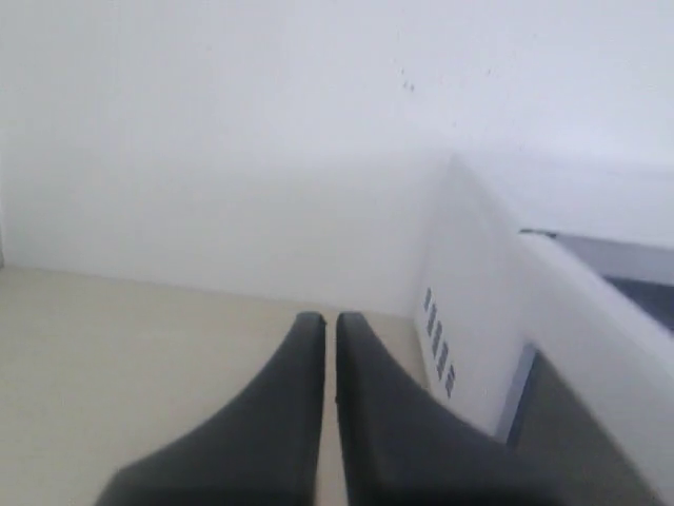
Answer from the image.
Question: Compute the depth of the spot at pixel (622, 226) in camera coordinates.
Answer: 17 inches

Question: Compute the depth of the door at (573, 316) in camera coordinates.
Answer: 13 inches

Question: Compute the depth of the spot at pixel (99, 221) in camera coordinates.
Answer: 28 inches

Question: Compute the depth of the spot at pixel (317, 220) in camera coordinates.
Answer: 27 inches

